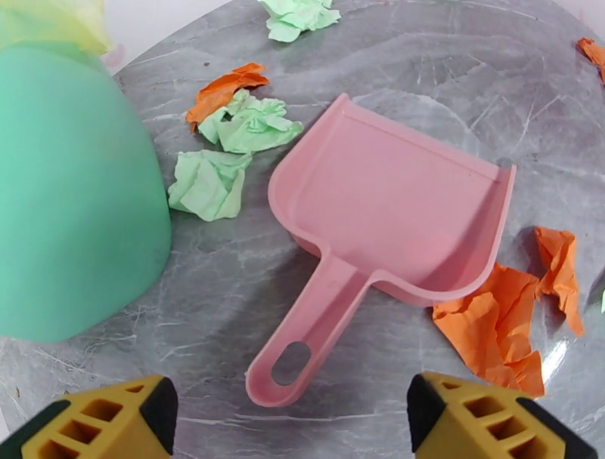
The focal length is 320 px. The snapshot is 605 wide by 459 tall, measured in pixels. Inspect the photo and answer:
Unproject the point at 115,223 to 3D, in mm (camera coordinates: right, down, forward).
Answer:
(-96, -6, 149)

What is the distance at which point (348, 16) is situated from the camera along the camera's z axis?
0.947 feet

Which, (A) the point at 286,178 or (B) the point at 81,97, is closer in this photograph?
(B) the point at 81,97

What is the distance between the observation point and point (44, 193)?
9.8 centimetres

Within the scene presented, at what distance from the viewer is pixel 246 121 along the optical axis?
224 millimetres

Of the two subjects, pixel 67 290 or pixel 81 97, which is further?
pixel 67 290

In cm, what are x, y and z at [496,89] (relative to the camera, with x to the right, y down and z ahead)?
(18.4, -13.4, 22.1)

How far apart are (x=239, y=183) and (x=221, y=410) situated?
14.9 centimetres

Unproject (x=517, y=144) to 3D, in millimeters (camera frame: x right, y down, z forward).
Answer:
(178, -73, 198)

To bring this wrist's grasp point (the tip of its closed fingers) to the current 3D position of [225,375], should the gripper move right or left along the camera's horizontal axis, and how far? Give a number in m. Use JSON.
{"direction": "left", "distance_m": 0.045}

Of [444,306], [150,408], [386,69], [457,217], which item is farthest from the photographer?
[386,69]

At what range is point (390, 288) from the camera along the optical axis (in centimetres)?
15.8

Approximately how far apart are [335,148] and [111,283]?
0.174 m

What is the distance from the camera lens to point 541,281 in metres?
0.149

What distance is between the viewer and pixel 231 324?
0.617 ft

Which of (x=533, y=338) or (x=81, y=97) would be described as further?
(x=533, y=338)

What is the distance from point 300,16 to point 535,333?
13.65 inches

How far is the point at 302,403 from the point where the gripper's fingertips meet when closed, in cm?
8.8

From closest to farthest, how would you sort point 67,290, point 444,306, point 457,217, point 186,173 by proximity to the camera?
1. point 67,290
2. point 444,306
3. point 457,217
4. point 186,173

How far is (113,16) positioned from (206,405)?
0.435 metres

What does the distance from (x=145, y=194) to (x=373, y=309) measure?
15.5 centimetres

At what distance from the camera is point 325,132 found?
22.3cm

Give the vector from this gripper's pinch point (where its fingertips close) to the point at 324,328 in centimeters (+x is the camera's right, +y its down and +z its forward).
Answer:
(1.1, -0.5, 5.6)

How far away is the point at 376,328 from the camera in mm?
173

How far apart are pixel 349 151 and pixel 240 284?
11.8 cm

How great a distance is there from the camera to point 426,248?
0.602ft

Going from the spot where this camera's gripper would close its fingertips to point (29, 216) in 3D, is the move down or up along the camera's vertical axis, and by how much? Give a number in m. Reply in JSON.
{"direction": "up", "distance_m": 0.056}
